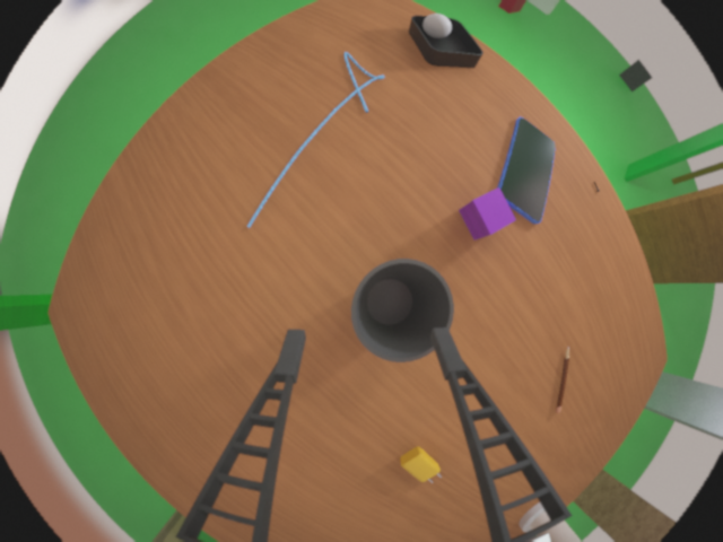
**how about the phone @ (528, 171), is it farther than 14 centimetres from the camera
(Y/N)**
Y

**What's the as-the-crow-flies distance from the phone @ (528, 171) to the spot at pixel (350, 440), in centimetres? Round it. Use a full sentence.**
In the real scene, the phone @ (528, 171) and the spot at pixel (350, 440) are separated by 38 centimetres, point to point.

**Determine whether the tray @ (450, 43) is positioned at a distance of less than 15 centimetres from the camera. (Y/N)**
N

**How far away does the pencil @ (563, 381) sit from the point where this was shot, in centimetres? Round it. Use a full sentence.**
The camera sees the pencil @ (563, 381) at a depth of 24 centimetres.

**Need depth of the plug @ (419, 464) from the camera. In centimetres, please. Round it. Use a full sentence.**
Looking through the camera, the plug @ (419, 464) is about 22 centimetres away.

**How far off is the pencil @ (563, 381) from the cube @ (487, 215), in centimetres? Round it. Use a full sentence.**
The 3D distance between the cube @ (487, 215) and the pencil @ (563, 381) comes to 26 centimetres.

**I'd like the distance from the camera to the cup @ (401, 309). In centimetres, please. Round it. Use a full sentence.**
The depth at the cup @ (401, 309) is 24 centimetres.

